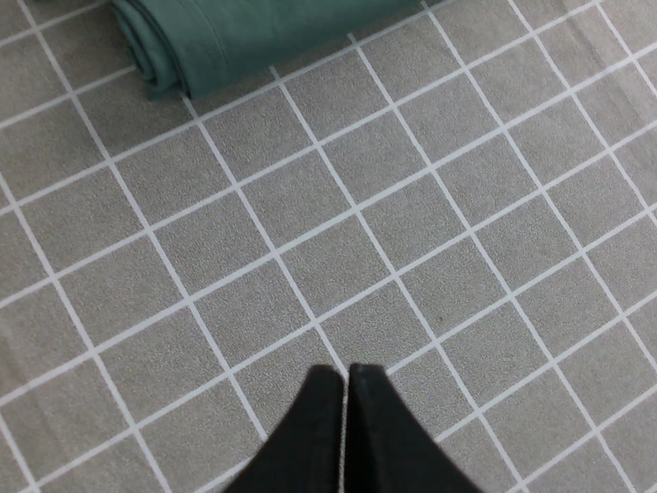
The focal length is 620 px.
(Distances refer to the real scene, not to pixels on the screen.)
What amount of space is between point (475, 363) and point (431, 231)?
71 millimetres

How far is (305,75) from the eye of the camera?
330 mm

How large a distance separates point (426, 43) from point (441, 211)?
96 mm

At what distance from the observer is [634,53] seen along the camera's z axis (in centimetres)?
36.4

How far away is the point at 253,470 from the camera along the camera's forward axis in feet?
0.259

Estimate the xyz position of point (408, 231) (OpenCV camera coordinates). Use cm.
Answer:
(4.2, -0.8, 32.1)

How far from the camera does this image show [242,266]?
0.998 ft

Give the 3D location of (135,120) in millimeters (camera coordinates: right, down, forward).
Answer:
(-96, -63, 311)

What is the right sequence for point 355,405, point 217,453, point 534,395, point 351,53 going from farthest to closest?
point 351,53 → point 534,395 → point 217,453 → point 355,405

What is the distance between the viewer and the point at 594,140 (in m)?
0.348

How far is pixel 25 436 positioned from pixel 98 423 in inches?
1.22

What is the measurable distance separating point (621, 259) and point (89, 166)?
0.281m

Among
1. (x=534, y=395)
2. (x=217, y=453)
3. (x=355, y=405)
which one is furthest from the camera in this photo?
(x=534, y=395)

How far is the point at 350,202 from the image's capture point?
0.319 metres

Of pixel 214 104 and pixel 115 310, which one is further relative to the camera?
pixel 214 104

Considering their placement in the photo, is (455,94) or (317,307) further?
(455,94)

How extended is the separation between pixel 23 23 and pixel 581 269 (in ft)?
1.031

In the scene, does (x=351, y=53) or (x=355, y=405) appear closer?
(x=355, y=405)

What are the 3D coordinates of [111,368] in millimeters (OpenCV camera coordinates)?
(-100, 56, 285)

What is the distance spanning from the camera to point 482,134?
0.339m

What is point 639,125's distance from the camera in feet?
1.164

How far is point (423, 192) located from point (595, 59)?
0.134 metres

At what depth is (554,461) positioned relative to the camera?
1.005 feet
